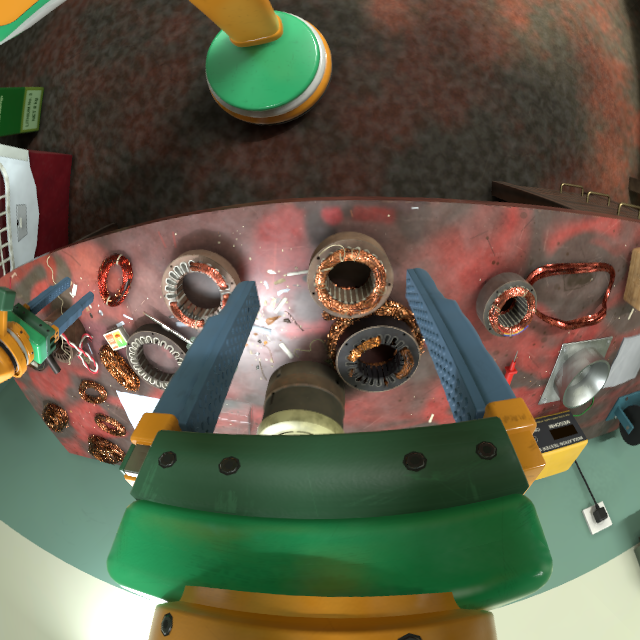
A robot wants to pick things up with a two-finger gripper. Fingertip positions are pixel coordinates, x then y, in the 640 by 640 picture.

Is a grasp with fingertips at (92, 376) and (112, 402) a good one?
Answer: No

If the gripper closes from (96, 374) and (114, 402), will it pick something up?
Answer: No

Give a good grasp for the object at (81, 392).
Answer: [[82, 376], [102, 403]]

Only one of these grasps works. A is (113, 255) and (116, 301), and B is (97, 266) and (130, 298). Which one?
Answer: B

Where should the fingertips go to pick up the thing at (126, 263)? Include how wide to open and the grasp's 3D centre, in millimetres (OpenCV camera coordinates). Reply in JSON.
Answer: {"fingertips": [[97, 263], [132, 295]], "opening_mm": 90, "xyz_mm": [-359, -71, 461]}

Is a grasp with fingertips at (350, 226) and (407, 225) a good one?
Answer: No

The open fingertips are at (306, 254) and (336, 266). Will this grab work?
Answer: Yes

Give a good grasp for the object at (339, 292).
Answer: [[363, 274], [399, 270]]

